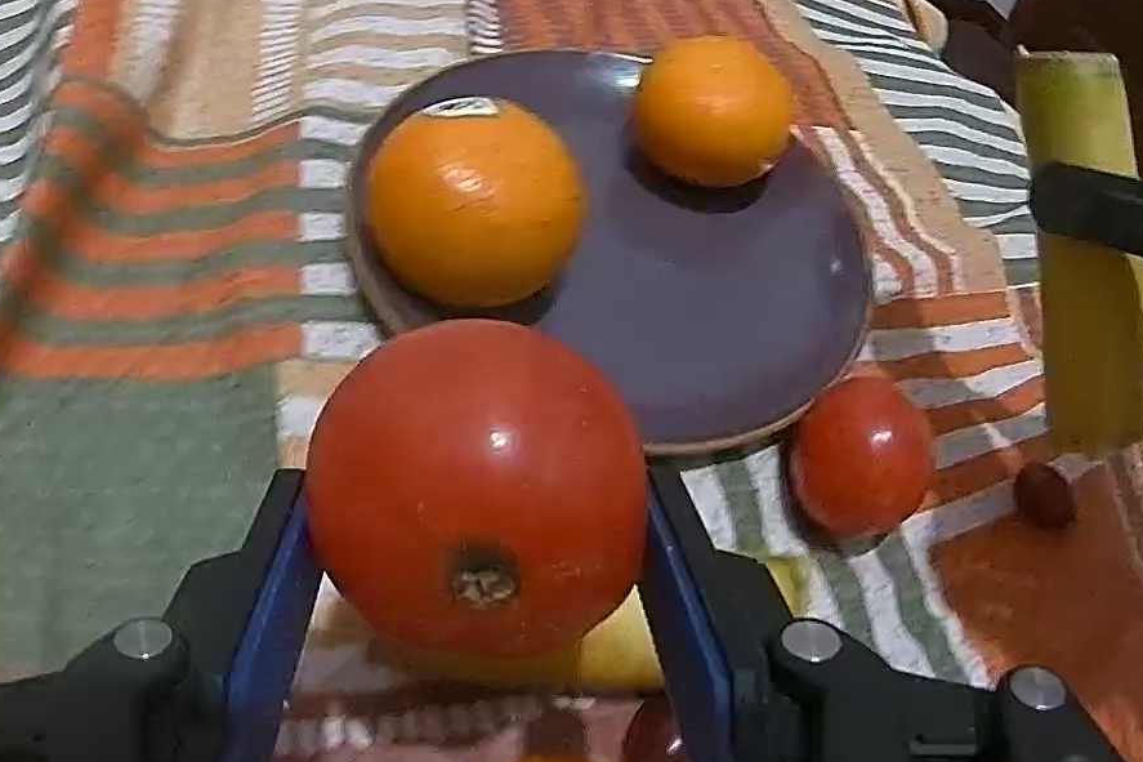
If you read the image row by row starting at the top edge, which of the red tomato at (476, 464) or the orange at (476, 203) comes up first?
the orange
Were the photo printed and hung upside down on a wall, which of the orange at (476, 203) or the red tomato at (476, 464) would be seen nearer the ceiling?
the red tomato
